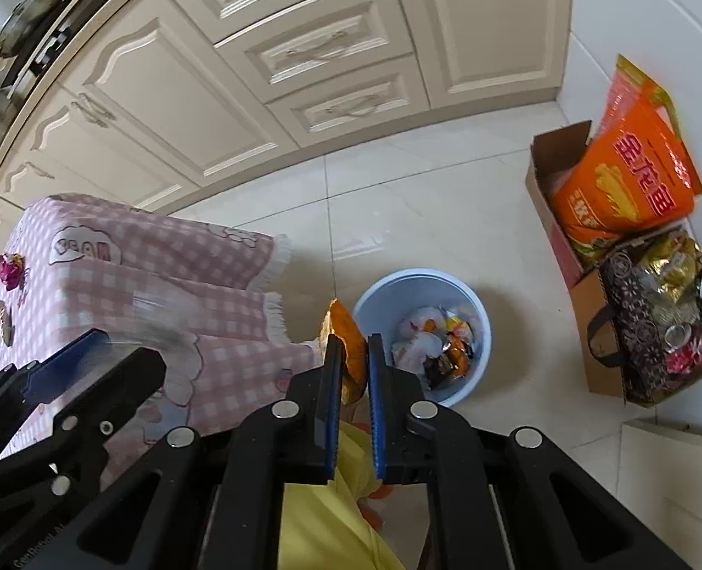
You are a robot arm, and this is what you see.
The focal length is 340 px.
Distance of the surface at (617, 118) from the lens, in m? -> Around 0.418m.
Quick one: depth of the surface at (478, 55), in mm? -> Around 645mm.
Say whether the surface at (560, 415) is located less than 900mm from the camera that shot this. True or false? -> True.
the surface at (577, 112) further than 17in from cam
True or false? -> True.
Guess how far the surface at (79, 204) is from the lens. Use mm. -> Around 312mm.
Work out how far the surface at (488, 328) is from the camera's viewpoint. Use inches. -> Around 19.9in.
